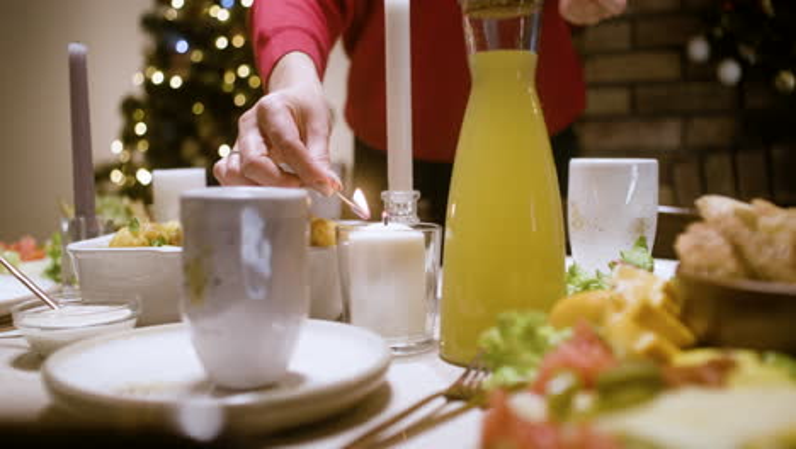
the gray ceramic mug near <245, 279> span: 11.6 centimetres
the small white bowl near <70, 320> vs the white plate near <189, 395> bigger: The white plate
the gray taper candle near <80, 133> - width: 1.8 centimetres
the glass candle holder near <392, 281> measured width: 7.3 centimetres
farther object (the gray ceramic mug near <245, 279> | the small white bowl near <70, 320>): The small white bowl
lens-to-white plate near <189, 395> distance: 64.7 centimetres
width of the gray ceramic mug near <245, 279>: 7.2 centimetres
